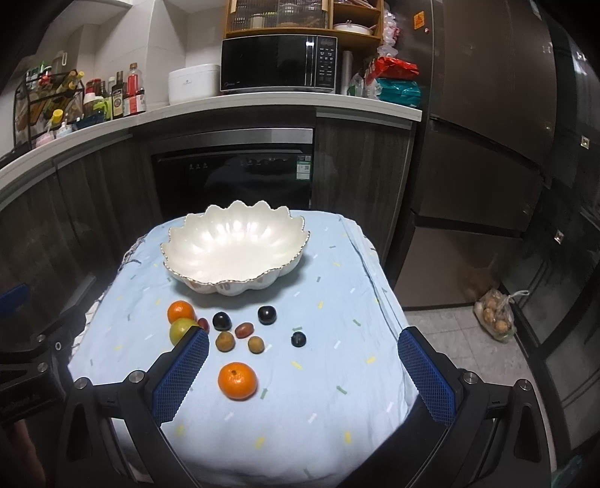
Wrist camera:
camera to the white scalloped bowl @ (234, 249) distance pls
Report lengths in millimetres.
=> 474 millimetres
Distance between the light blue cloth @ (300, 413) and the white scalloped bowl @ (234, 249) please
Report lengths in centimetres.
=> 34.9 centimetres
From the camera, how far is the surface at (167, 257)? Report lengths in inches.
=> 14.1 inches
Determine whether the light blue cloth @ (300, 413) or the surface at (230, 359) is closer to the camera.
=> the light blue cloth @ (300, 413)
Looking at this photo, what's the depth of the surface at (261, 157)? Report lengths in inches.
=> 26.9 inches
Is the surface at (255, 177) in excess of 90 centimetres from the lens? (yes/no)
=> no
